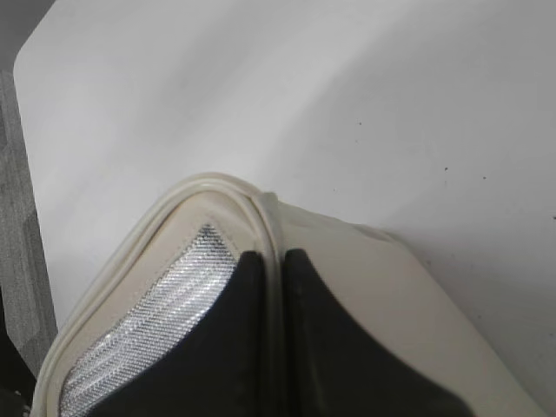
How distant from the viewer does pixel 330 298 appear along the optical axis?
9.0 centimetres

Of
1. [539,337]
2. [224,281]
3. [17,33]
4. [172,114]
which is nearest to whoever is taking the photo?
[224,281]

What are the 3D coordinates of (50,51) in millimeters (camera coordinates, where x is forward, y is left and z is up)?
(487, 260, 160)

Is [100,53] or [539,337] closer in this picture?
[539,337]

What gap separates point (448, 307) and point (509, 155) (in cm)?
7.5

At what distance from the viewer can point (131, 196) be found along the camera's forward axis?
0.358m

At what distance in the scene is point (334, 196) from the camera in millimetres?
245

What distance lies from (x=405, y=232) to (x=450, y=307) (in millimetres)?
41

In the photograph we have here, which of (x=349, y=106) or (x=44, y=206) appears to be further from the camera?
(x=44, y=206)

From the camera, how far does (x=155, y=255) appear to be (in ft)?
0.391

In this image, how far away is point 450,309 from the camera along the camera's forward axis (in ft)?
0.641

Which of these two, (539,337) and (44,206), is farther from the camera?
(44,206)

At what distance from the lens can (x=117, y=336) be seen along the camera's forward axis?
0.409 ft

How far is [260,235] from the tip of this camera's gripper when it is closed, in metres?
0.022

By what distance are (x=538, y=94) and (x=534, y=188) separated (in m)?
0.043

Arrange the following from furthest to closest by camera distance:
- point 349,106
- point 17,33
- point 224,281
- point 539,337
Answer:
point 17,33
point 349,106
point 539,337
point 224,281

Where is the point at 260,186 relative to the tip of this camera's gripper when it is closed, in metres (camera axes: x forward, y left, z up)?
(0.157, 0.012, 0.030)

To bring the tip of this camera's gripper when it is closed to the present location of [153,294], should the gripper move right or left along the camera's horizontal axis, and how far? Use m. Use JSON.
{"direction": "left", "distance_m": 0.034}

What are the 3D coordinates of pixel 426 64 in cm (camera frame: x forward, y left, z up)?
(22.6, -7.7, 6.7)

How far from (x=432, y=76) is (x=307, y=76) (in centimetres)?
7.8

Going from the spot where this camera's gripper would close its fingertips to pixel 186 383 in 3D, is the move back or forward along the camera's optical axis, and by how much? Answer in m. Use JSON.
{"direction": "back", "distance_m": 0.059}

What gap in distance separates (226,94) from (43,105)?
0.281m

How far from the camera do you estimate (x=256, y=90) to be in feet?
0.963

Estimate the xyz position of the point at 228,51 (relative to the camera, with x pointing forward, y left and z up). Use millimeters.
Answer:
(316, 38, 104)

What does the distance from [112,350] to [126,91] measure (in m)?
0.308

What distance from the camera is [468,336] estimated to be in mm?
189

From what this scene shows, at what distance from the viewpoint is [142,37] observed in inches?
15.14
